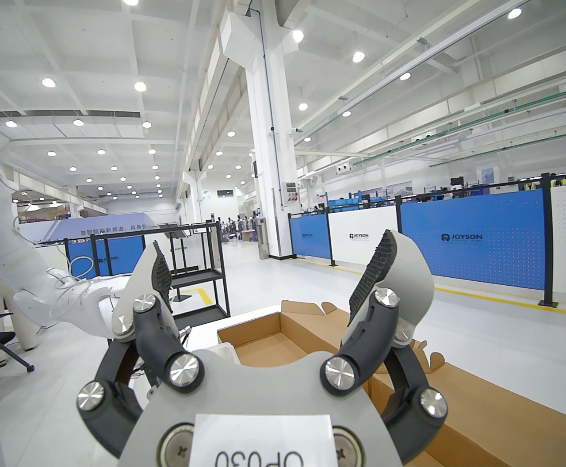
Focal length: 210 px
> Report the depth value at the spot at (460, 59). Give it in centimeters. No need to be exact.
345 centimeters
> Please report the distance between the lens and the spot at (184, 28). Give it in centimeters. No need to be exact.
287 centimeters
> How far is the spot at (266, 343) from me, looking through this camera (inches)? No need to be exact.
25 inches
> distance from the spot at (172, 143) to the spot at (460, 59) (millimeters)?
6143 millimeters
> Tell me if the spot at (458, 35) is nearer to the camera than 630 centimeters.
Yep
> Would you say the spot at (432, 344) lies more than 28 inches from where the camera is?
Yep
